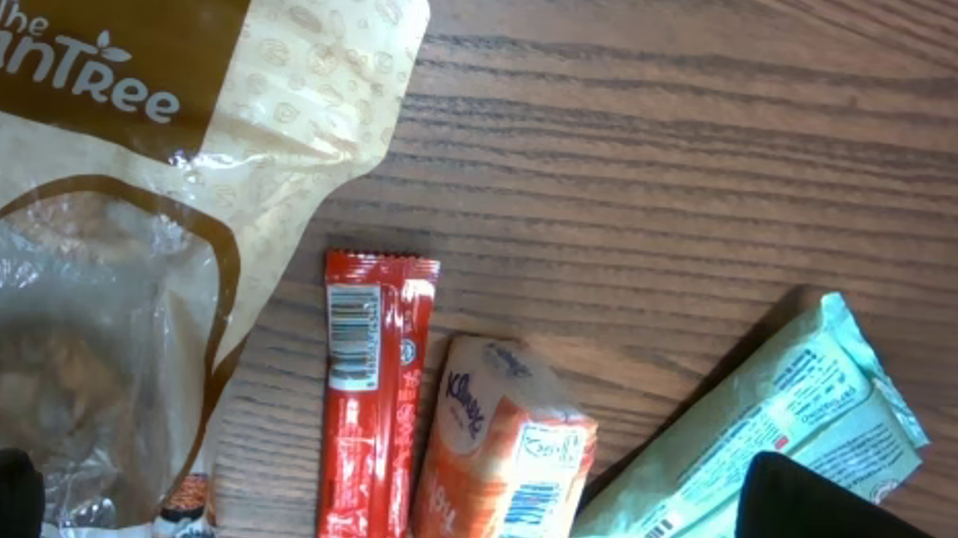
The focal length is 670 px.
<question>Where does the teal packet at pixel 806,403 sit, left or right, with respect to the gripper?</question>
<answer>Right.</answer>
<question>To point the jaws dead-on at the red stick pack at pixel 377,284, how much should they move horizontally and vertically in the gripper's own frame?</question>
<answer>0.1 centimetres to the left, then 2.2 centimetres down.</answer>
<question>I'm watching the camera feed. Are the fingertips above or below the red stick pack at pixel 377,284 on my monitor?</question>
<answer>Below.</answer>
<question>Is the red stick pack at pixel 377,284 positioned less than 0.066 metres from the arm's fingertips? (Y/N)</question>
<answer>N.</answer>
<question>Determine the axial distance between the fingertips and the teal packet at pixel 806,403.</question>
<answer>Roughly 10.8 centimetres.</answer>
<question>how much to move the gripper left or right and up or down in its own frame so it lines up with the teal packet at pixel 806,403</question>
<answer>14.4 centimetres to the right, then 7.2 centimetres down.</answer>
